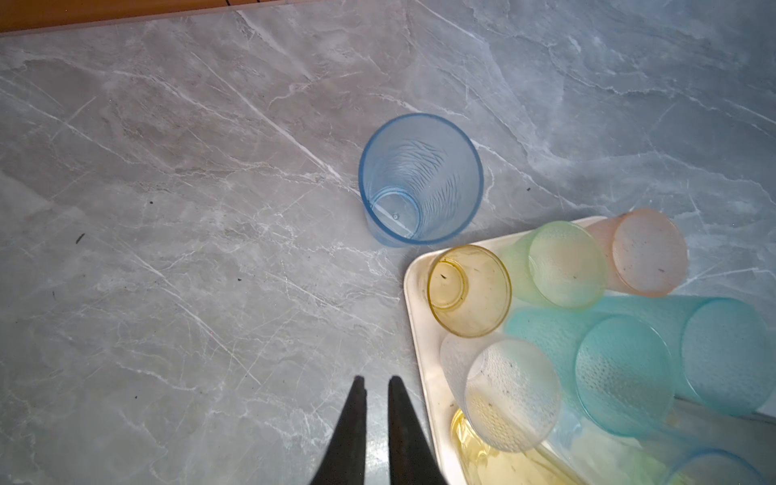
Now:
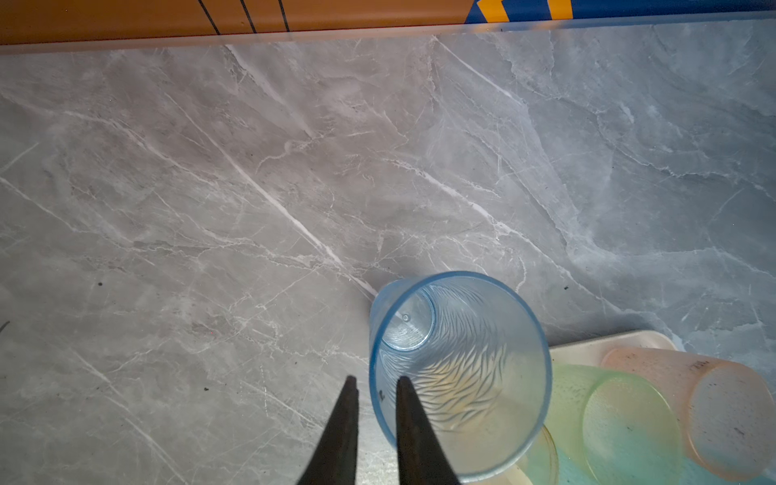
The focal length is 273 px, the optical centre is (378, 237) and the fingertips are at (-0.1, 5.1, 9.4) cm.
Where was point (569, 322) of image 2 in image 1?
[532, 216]
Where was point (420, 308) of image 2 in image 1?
[407, 209]
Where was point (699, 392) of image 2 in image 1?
[621, 233]
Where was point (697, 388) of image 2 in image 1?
[618, 229]
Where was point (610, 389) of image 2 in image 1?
[548, 232]
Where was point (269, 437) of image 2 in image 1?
[291, 315]
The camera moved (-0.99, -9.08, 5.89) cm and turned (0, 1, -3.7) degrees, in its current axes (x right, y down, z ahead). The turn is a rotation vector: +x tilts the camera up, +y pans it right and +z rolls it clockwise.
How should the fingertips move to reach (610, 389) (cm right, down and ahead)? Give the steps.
Same point in image 1: (548, 232)
Lens distortion: small
With the camera's turn undone = (548, 232) rotated by (0, -1, 3.7) degrees = (541, 243)
Shift in y = 243 − 389 = -146 px
Pixels from centre = 243 − 237 = 6 px
Depth = (focal length × move down − pixels from centre × move ahead) ÷ shift = (273 × (-9.08) − 6 × 5.89) ÷ (-146) = (-2478.84 − 35.34) ÷ (-146) = -2514.18 ÷ (-146) = 17.2 cm
Right of the camera ≈ 14.7 cm
Down from the camera ≈ 9.0 cm
From the fingertips = (right, down, depth) − fingertips = (14.7, 9.0, 17.2) − (-0.1, 5.1, 9.4) = (14.8, 3.9, 7.8) cm
Between the fingers? no
